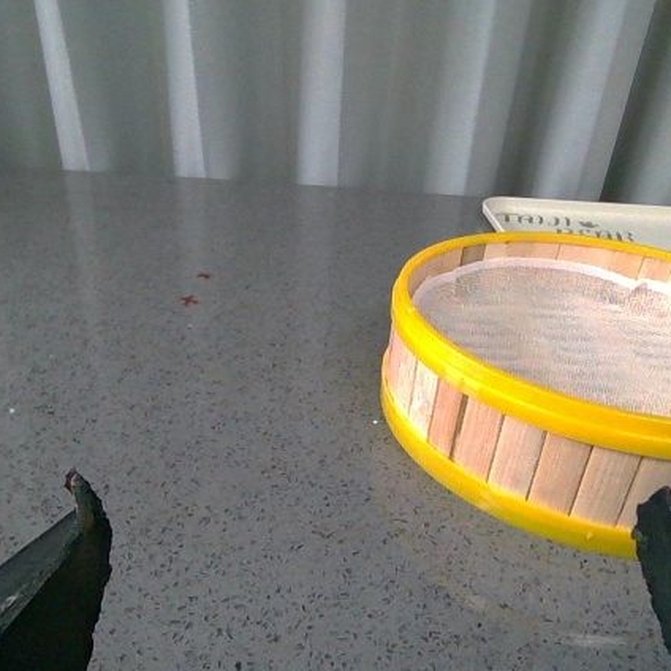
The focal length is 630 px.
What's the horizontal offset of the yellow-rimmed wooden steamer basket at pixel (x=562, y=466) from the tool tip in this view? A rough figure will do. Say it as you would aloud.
right by nine centimetres
